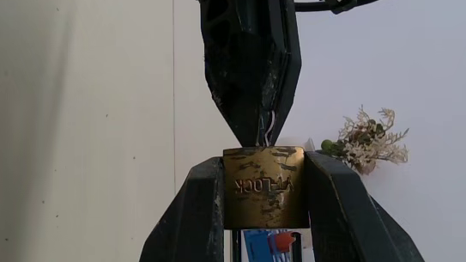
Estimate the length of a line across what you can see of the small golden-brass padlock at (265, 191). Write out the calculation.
True size: about 2.2 cm
Edges: (265, 147), (266, 227)
Size in pixels = sqrt((266 - 265)^2 + (227 - 147)^2) = 80 px
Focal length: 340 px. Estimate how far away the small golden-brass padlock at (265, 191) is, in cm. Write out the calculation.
Depth = focal length * true size / size in pixels = 340 * 2.2 / 80 = 9.4 cm
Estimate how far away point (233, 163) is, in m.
0.10
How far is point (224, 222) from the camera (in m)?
0.10
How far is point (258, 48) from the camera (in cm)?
10.5
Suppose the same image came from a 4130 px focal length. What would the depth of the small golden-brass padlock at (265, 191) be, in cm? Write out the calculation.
Depth = focal length * true size / size in pixels = 4130 * 2.2 / 80 = 113.6 cm
